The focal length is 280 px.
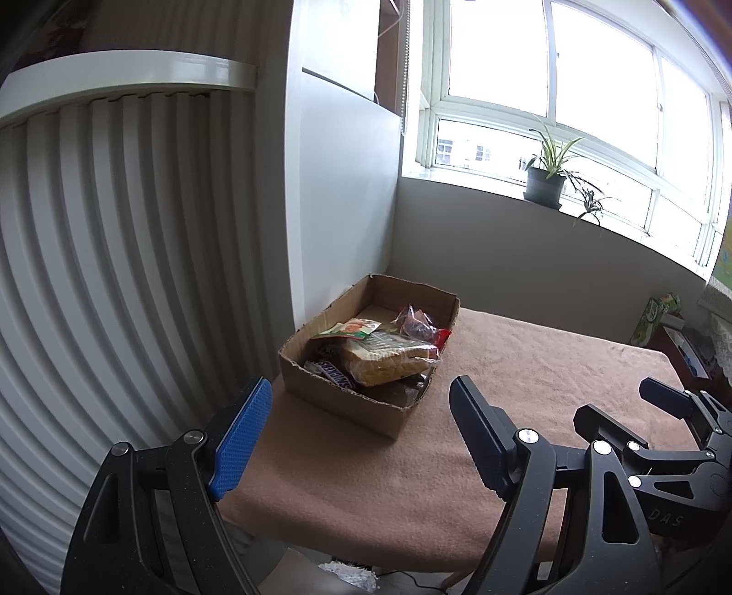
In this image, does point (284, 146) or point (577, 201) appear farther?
point (577, 201)

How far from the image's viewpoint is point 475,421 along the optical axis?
0.284ft

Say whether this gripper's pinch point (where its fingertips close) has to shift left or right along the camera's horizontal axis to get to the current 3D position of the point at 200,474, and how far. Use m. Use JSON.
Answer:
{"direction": "left", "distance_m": 0.044}

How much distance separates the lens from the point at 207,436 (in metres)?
0.07

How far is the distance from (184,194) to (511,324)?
578mm

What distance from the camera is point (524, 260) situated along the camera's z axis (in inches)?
32.66

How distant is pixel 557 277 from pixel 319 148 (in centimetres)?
89.2

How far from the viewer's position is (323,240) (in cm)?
43.4

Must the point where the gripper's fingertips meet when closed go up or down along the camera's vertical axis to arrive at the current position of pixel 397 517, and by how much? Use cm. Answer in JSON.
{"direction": "down", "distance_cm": 16.4}

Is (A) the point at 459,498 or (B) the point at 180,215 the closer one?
(A) the point at 459,498

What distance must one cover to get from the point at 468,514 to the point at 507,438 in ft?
0.71

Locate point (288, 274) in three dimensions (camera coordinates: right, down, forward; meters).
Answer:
(-0.089, -0.036, 0.340)

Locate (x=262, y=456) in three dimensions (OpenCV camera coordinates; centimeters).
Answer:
(-10.4, 16.2, 25.5)

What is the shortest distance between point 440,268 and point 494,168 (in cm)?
92.5

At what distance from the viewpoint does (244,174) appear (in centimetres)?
29.1

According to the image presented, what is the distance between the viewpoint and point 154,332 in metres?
0.29

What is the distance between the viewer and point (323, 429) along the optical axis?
293 millimetres

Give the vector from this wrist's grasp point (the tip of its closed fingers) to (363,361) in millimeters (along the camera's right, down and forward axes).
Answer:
(4, 25, 155)

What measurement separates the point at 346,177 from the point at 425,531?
1.682 ft

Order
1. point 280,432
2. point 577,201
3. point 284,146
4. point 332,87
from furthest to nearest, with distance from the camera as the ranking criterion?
point 577,201 > point 332,87 > point 280,432 > point 284,146

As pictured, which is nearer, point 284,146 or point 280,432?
point 284,146

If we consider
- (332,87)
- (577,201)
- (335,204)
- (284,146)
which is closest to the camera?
(284,146)

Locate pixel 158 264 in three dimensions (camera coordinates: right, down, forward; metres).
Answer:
(-0.248, -0.048, 0.278)

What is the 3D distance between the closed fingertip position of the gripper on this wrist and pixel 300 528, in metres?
0.19

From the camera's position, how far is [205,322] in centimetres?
37.9

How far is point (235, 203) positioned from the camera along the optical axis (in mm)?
315

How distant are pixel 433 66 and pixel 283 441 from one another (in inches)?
68.79
